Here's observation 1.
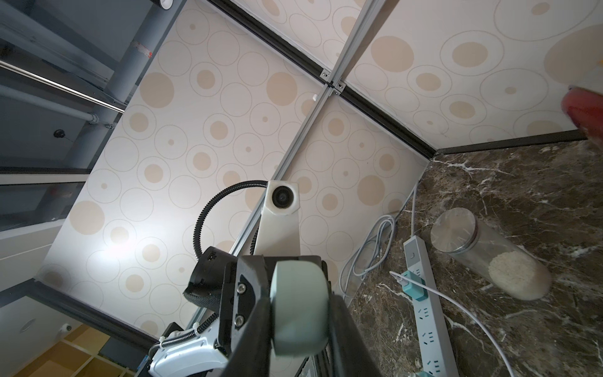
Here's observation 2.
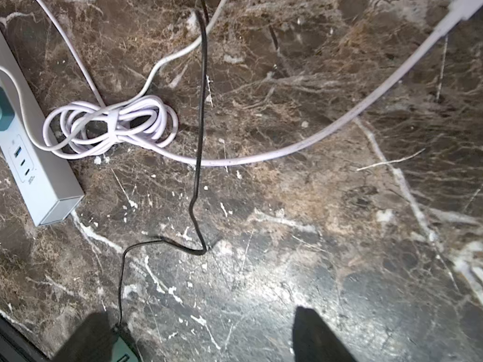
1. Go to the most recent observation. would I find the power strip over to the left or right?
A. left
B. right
A.
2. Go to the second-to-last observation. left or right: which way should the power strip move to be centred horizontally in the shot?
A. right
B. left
B.
